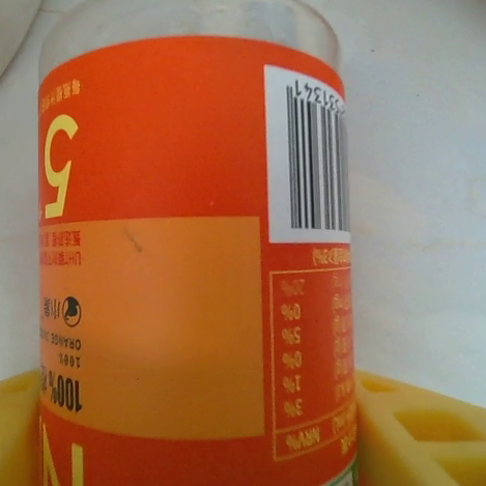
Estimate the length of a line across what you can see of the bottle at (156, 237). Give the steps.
Real span ≈ 5.7 cm
Edge pixels: (39, 238), (349, 236)
Span in the image = √((349 − 39)² + (238 − 236)²) = 310 px
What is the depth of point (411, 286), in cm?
11.8
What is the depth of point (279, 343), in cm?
6.2
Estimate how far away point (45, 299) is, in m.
0.074
